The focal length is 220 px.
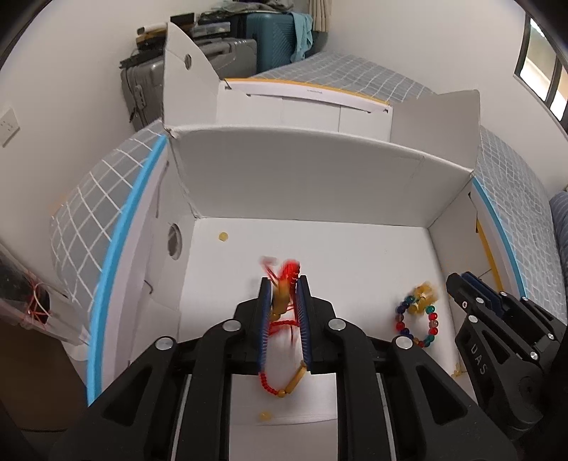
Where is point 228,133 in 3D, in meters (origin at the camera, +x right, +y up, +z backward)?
(-0.043, 0.080, -0.158)

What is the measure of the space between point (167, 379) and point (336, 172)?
0.199 meters

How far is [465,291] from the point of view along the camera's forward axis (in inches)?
4.60

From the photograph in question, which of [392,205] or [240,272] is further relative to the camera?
[392,205]

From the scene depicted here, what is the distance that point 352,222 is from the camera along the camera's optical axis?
10.45 inches

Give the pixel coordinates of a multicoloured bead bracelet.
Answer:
(417, 319)

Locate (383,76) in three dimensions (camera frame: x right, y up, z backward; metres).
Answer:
(0.443, 0.688, -0.702)

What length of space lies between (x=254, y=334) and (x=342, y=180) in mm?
172

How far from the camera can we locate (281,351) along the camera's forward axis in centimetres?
17.8

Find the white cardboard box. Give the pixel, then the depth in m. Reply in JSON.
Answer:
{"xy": [320, 184], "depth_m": 0.210}

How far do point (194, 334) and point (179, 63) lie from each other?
10.36 inches

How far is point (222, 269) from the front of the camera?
21.7 centimetres

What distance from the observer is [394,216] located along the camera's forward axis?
256 mm

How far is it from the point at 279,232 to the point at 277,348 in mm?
125

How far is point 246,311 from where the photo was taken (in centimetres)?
8.8

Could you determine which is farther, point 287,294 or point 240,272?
point 240,272

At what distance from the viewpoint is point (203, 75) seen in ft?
0.727

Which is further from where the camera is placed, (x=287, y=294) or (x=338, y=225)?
(x=338, y=225)

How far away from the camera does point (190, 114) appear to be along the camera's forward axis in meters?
0.193
